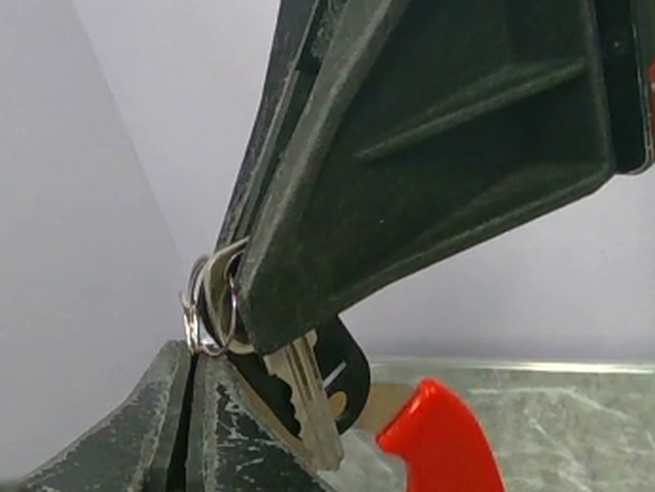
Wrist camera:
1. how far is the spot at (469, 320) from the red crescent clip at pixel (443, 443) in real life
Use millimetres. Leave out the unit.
697
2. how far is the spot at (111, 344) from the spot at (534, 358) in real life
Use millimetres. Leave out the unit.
495
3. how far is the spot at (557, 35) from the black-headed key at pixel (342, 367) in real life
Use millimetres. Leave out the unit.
74
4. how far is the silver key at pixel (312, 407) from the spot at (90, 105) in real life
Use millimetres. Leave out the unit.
808
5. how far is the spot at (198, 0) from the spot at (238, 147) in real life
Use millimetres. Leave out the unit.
169
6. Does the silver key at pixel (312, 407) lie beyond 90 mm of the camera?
Yes
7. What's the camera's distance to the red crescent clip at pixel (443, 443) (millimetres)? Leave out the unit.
175
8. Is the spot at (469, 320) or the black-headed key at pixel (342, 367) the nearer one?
black-headed key at pixel (342, 367)
